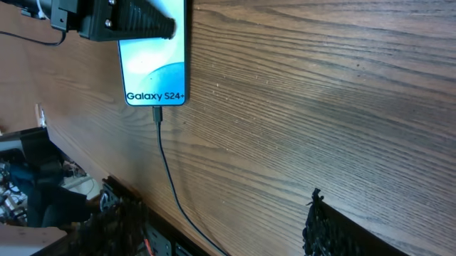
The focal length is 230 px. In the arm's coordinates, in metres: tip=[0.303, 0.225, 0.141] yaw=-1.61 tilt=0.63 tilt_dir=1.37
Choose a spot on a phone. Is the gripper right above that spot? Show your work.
Phone: at (152, 56)
Where the gripper would land: (323, 121)
Error right in the picture: about -0.197 m
Error up in the picture: about 0.054 m
Picture right, in the arm's axes = (cos(yaw), sin(yaw)) = (cos(-1.61), sin(-1.61)) = (-0.039, -0.999)
Picture up, in the arm's axes = (-sin(yaw), cos(yaw)) = (0.999, -0.039)
Move = error right * picture right + error up * picture up = -0.197 * (-0.039, -0.999) + 0.054 * (0.999, -0.039) = (0.062, 0.195) m
New position = tip + move = (0.303, 0.225) + (0.062, 0.195) = (0.365, 0.420) m
Distance to move = sqrt(0.062^2 + 0.195^2) = 0.205 m
Lined up (within 0.02 m)? 0.205 >= 0.02, so no
